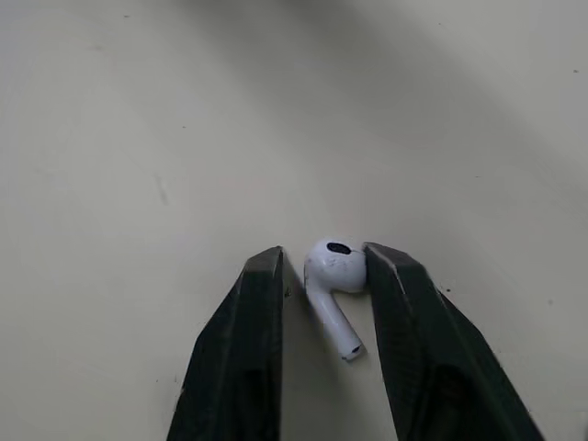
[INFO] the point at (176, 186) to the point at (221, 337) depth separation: 2 in
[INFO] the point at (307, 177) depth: 4 in
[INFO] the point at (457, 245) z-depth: 4 in
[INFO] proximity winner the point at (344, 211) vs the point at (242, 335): the point at (242, 335)
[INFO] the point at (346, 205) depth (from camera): 4 in
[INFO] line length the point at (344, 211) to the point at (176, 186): 2 in
